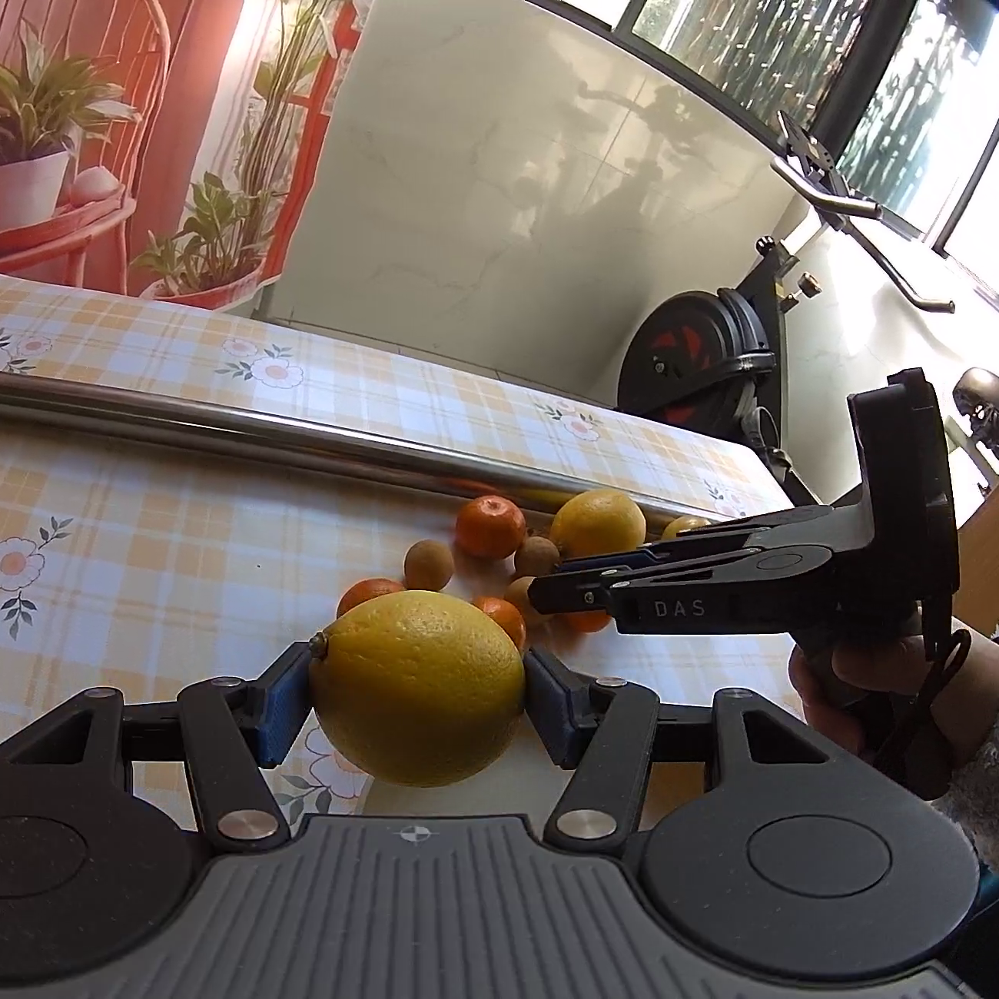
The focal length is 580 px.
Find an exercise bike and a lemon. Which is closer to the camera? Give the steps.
Exercise bike: at (706, 359), depth ≈ 119.5 cm
Lemon: at (416, 678), depth ≈ 12.1 cm
Compare the depths: 12.1 < 119.5
Closer to the camera: lemon
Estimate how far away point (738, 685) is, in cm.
33.9
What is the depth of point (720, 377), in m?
1.125
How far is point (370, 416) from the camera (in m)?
0.399
